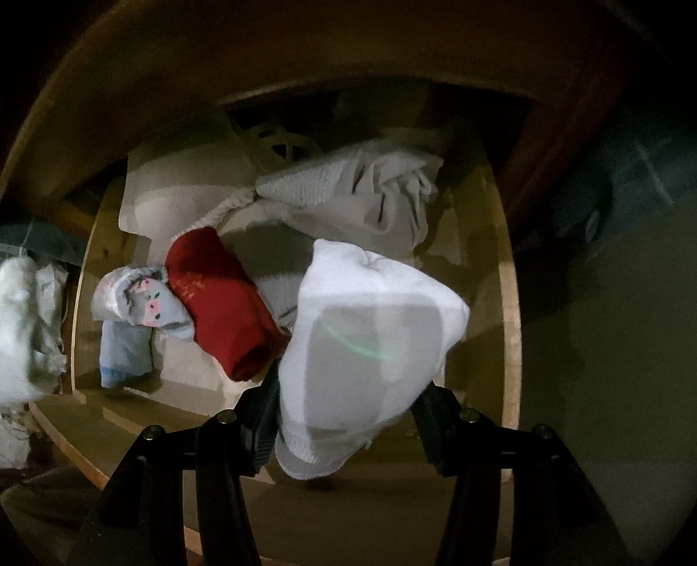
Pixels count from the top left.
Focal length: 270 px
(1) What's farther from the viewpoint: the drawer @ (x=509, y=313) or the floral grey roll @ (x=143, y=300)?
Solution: the floral grey roll
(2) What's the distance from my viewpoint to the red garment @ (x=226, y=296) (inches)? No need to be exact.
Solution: approximately 7 in
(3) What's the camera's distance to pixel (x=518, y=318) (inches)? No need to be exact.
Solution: approximately 5 in
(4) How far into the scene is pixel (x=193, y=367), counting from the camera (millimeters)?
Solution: approximately 205 mm
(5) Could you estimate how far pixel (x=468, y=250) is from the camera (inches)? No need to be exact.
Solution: approximately 7 in
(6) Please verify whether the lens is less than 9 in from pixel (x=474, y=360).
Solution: yep
